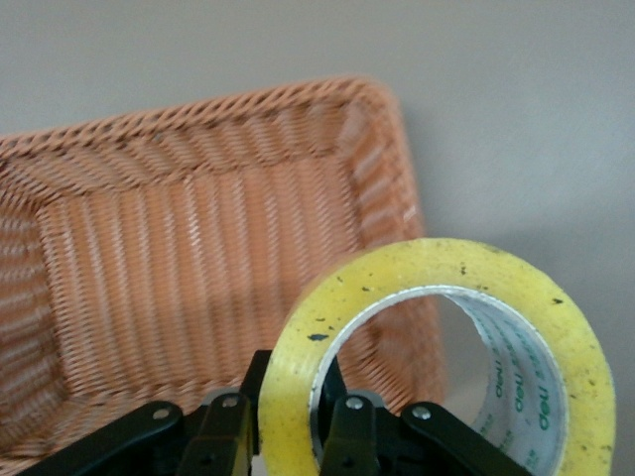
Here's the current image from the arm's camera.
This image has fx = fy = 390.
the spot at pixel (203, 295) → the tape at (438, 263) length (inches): 9.8
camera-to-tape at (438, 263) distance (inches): 4.8
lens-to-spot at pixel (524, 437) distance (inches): 5.3
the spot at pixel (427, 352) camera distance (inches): 9.9
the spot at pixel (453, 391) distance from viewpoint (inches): 12.3
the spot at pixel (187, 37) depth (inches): 13.1
